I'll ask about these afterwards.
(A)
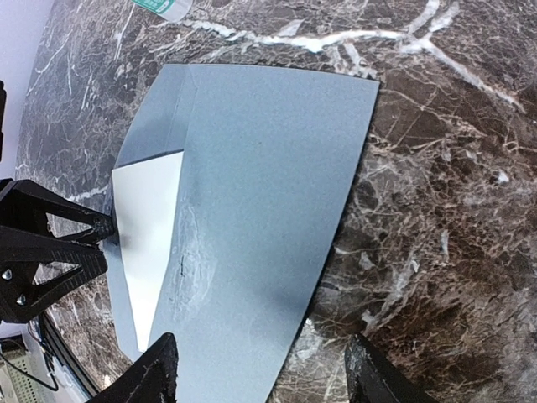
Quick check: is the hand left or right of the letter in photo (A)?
right
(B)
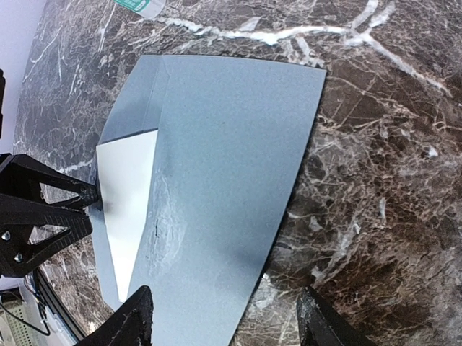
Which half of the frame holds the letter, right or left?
left
